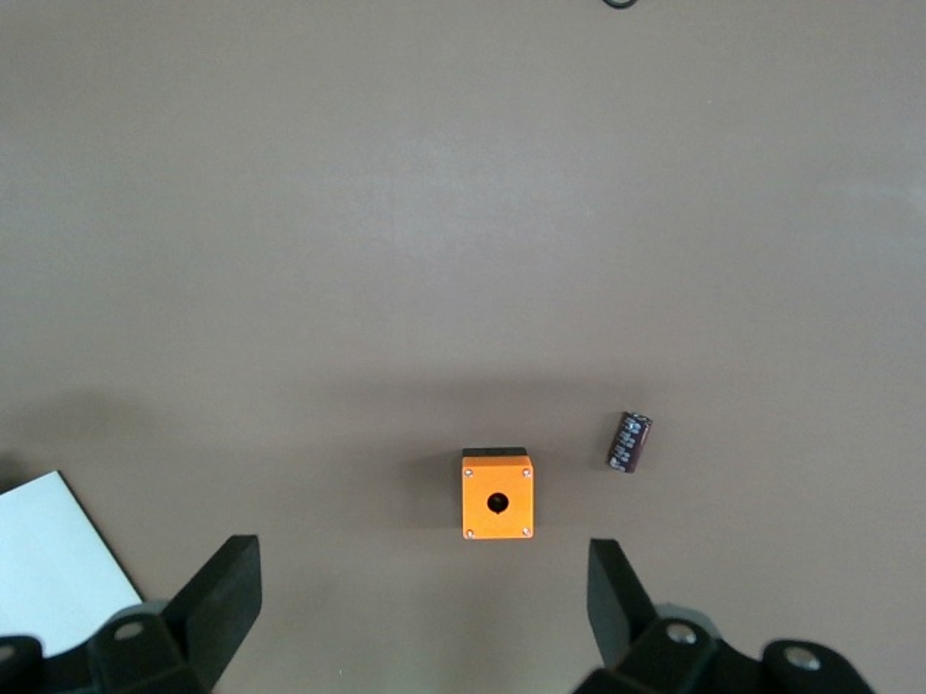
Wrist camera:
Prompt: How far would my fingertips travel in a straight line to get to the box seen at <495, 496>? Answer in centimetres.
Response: 42.9 centimetres.

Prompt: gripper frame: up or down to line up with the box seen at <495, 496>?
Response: Down.

